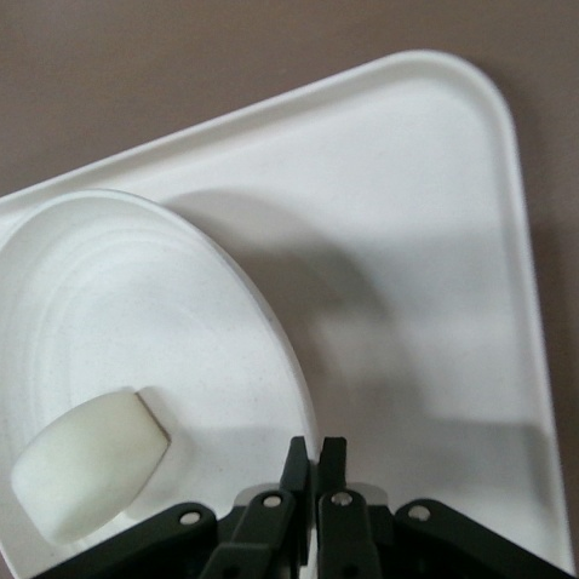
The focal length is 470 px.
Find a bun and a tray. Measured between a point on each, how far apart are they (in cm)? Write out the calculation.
Bun: at (86, 463), depth: about 18.1 cm
Tray: at (443, 242), depth: about 15.9 cm
Gap across the image: about 15.8 cm
Depth gap = 18.1 - 15.9 = 2.2 cm
Straight-line distance = sqrt(gap across the image^2 + depth gap^2) = sqrt(15.8^2 + 2.2^2) = 16.0 cm
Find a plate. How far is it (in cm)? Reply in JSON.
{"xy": [105, 304], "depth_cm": 20.9}
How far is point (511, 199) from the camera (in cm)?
14.8
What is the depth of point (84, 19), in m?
0.227
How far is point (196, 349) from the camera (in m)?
0.195
